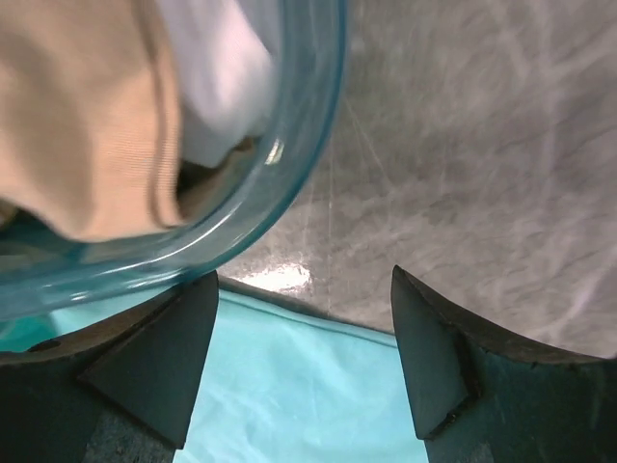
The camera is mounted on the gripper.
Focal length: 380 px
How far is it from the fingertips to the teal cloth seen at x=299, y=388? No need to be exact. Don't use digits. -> Four inches.
